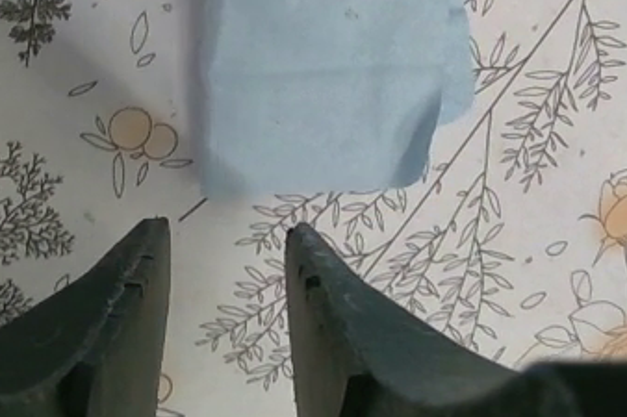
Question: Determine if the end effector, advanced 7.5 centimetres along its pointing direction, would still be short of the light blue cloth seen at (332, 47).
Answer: nope

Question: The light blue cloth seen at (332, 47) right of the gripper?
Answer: yep

